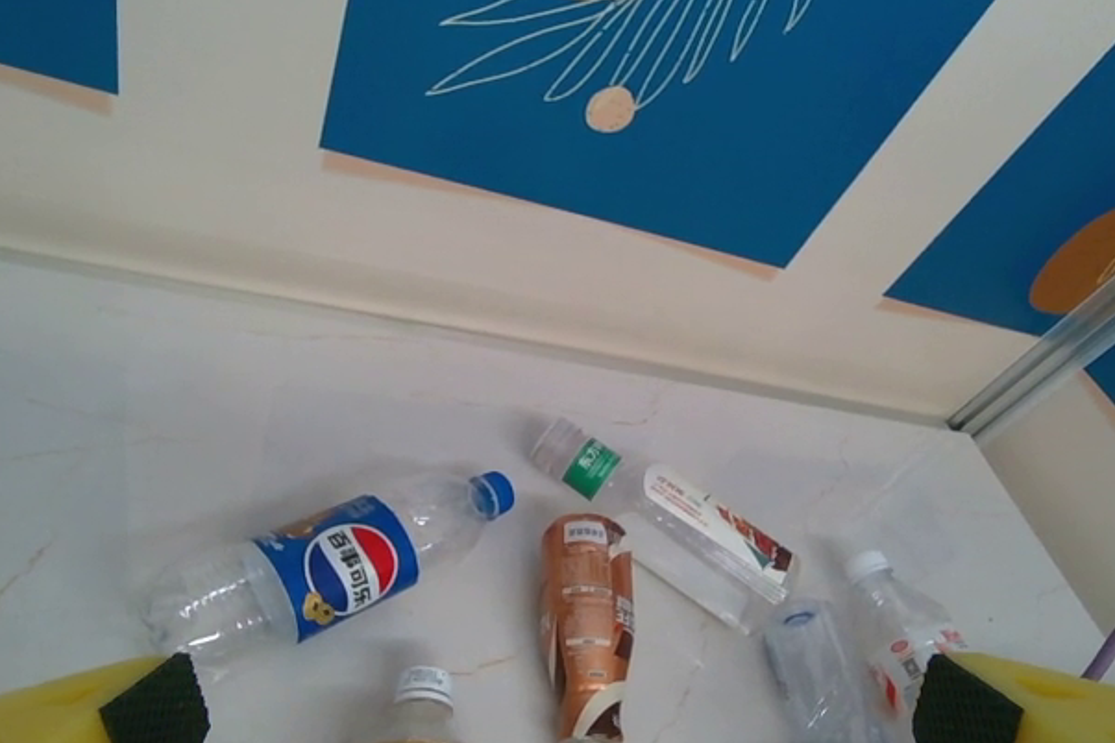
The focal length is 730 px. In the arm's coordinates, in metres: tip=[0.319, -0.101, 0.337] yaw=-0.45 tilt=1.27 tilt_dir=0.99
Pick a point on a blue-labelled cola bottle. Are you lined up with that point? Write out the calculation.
Blue-labelled cola bottle: pixel (330, 568)
Spot straight below the gripper: below the picture
Error right in the picture ≈ -0.017 m
Error up in the picture ≈ 0.177 m
Picture right, in the arm's axes = (cos(yaw), sin(yaw)) = (cos(-0.45), sin(-0.45)) = (0.900, -0.435)
Picture up, in the arm's axes = (-sin(yaw), cos(yaw)) = (0.435, 0.900)
Move = error right × picture right + error up × picture up = -0.017 × (0.900, -0.435) + 0.177 × (0.435, 0.900) = (0.062, 0.167) m
Target = tip + move = (0.319, -0.101) + (0.062, 0.167) = (0.381, 0.066) m
Distance to move = √(0.062² + 0.167²) = 0.178 m
Lined up (within 0.02 m)? 0.178 ≥ 0.02, so no
